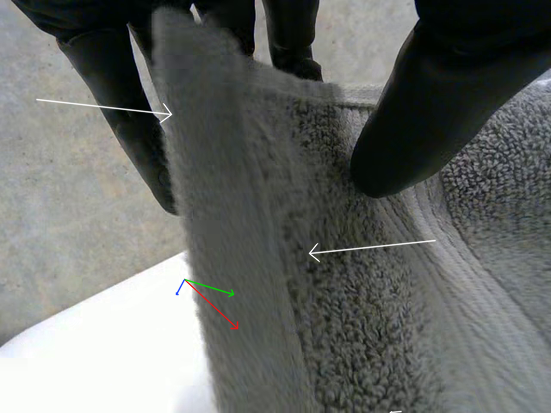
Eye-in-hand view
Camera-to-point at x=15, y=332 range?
20.8 inches.

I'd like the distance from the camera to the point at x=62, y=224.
20.9 inches.

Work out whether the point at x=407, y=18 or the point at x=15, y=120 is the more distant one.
The point at x=407, y=18.

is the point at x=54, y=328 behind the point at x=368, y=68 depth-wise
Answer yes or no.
No.

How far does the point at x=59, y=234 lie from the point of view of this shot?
20.9 inches.

